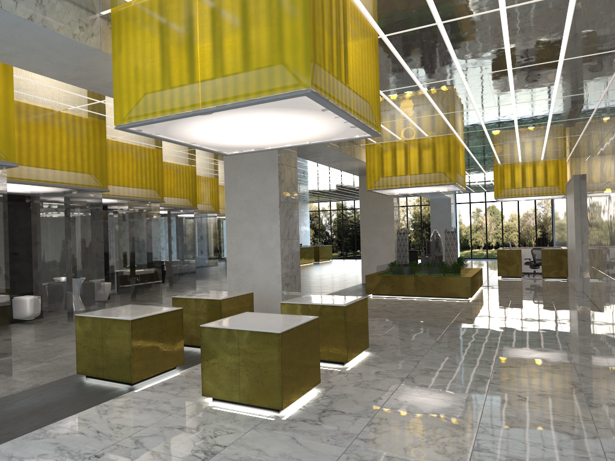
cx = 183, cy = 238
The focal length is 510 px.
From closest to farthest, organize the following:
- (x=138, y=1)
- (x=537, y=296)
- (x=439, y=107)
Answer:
(x=138, y=1), (x=439, y=107), (x=537, y=296)

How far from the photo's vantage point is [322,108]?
22.6 ft

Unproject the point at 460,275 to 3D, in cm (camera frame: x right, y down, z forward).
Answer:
(1008, 136, 1864)

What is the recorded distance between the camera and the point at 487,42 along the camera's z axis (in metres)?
9.40

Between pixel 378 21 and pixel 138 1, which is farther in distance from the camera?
pixel 378 21

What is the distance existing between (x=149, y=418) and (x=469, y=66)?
9622mm

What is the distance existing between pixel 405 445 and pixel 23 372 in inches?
265

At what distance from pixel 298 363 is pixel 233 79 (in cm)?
407

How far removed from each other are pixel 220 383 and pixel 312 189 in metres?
32.4

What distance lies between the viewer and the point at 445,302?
17.8m

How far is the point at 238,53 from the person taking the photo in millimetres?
6533

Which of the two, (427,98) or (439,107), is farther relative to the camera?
(439,107)

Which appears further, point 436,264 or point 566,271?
point 566,271

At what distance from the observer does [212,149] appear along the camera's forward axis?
32.2ft

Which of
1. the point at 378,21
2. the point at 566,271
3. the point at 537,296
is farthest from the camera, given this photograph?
the point at 566,271

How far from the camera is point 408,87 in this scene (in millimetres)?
12176

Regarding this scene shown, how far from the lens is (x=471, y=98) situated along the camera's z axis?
44.3 feet

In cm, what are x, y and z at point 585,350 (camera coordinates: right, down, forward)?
(804, 225, 1026)

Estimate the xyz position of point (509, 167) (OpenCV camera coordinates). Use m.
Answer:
(16.78, -3.62, 26.32)

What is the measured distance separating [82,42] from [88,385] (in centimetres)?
551

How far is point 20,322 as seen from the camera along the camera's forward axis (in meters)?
15.8

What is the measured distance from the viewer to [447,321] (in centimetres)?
1406

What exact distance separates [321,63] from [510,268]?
2518cm
